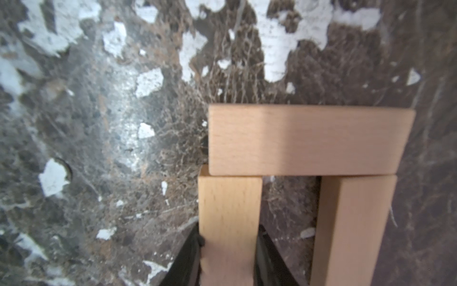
For alignment with the block located at <354, 199>, how should the TCP move sideways and vertically in the tool frame?
(1) 0.062 m to the right, then 0.030 m down (2) 0.062 m to the left, then 0.030 m up (3) 0.062 m to the left, then 0.030 m down (4) 0.062 m to the right, then 0.030 m up
(4) 0.062 m to the right, then 0.030 m up
how much to move the arm left or right and up or down so it lines up with the plank located at <267, 139>
(1) 0.016 m to the right, then 0.060 m down (2) 0.016 m to the right, then 0.060 m up
(2) 0.016 m to the right, then 0.060 m up
How much distance separates the camera from the block located at <354, 199>?
(1) 0.286 m (2) 0.149 m (3) 0.078 m
(3) 0.078 m
